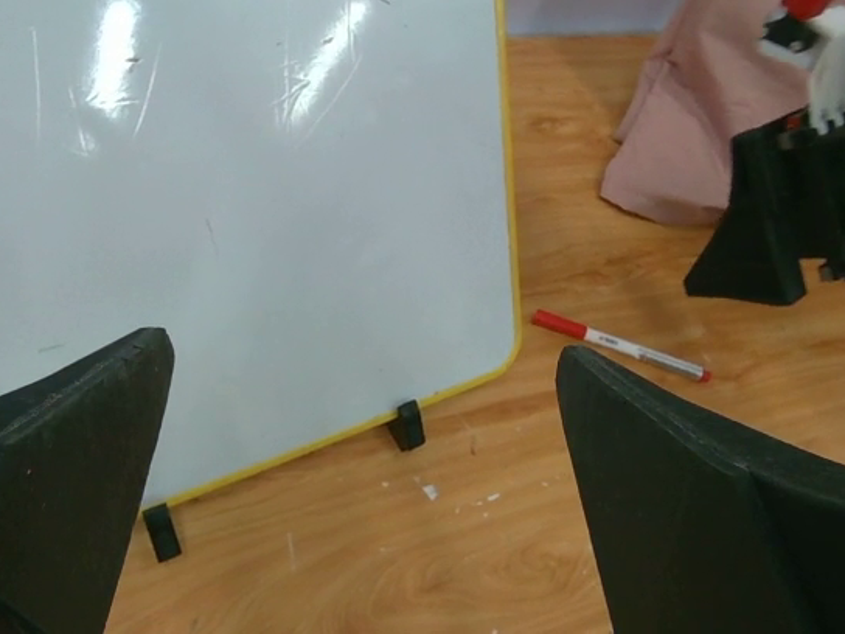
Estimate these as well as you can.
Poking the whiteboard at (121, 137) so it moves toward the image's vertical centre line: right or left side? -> Left.
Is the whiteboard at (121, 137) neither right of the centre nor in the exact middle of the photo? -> Yes.
